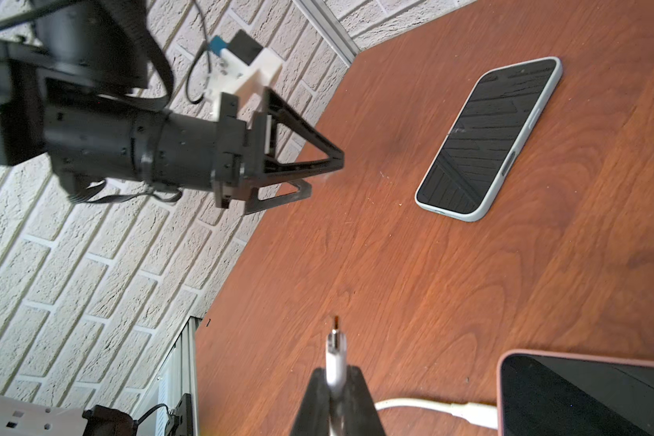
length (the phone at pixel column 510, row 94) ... 16 centimetres
